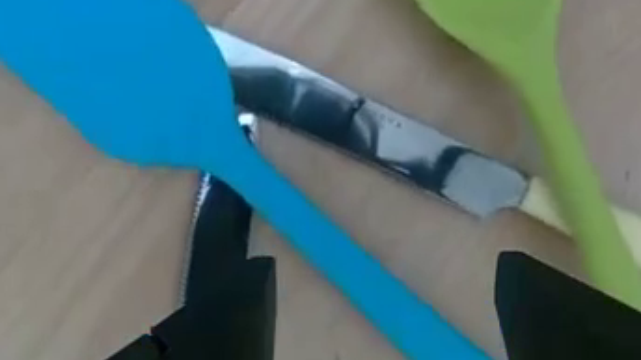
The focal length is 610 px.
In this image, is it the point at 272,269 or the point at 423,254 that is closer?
the point at 272,269

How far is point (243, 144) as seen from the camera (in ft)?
0.47

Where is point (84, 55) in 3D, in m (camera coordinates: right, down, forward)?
(-0.053, -0.028, 0.135)

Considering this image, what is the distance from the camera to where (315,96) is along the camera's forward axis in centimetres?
15.1

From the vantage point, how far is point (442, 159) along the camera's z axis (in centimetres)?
15.9

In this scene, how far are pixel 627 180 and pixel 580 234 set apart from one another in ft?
0.11

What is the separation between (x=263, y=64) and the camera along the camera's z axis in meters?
0.15

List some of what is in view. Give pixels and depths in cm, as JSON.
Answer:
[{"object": "blue spatula", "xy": [118, 71], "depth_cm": 13.7}, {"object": "cream-handled knife", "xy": [368, 142], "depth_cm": 15.4}]

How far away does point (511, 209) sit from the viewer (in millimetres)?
167

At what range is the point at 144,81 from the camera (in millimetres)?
139

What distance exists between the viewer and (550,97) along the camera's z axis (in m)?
0.15

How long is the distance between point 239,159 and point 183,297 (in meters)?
0.04

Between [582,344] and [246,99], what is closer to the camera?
[582,344]

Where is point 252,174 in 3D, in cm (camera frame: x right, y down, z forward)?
(-1.6, -0.1, 14.5)

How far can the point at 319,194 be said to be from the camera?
0.506 feet

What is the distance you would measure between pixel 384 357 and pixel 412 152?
5.5 cm

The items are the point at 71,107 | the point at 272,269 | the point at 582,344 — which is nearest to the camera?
the point at 582,344

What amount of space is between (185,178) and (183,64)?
0.089 feet
